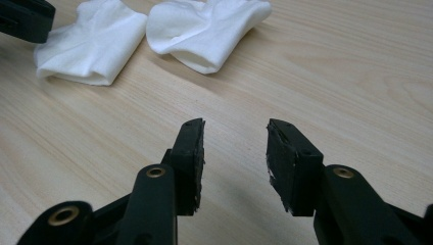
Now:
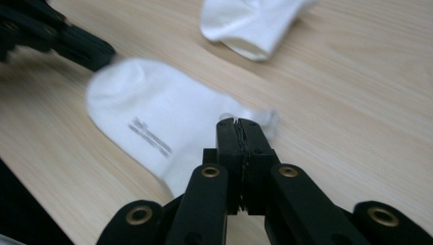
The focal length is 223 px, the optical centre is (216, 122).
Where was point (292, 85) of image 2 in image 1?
[246, 99]
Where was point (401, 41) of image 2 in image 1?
[358, 51]
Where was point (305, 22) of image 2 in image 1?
[261, 33]
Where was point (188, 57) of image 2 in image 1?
[134, 72]
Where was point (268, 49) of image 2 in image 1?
[216, 61]
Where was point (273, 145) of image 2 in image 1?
[223, 169]
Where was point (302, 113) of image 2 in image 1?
[256, 131]
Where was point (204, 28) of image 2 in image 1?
[152, 40]
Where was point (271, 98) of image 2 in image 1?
[222, 115]
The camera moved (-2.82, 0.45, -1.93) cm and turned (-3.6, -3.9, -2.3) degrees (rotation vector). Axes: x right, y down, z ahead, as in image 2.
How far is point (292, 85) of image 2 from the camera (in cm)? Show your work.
Match in image 1: (246, 99)
Lens distortion: small
With the camera's turn undone = (246, 99) rotated by (3.6, 3.9, 2.3) degrees = (263, 86)
Shift in x = 263 − 292 = -29 px
Pixels from centre = 263 − 216 = 47 px
Depth = (focal length × move right − pixels from centre × move ahead) / shift = (223 × (-2.82) − 47 × (-1.93)) / (-29) = (-628.86 − (-90.71)) / (-29) = -538.15 / (-29) = 18.6 cm
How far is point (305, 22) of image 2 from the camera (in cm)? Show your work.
Match in image 1: (261, 33)
Lens distortion: small
With the camera's turn undone = (261, 33) rotated by (3.6, 3.9, 2.3) degrees = (283, 17)
Shift in x = 283 − 305 = -22 px
Pixels from centre = 283 − 216 = 67 px
Depth = (focal length × move right − pixels from centre × move ahead) / shift = (223 × (-2.82) − 67 × (-1.93)) / (-22) = (-628.86 − (-129.31)) / (-22) = -499.55 / (-22) = 22.7 cm
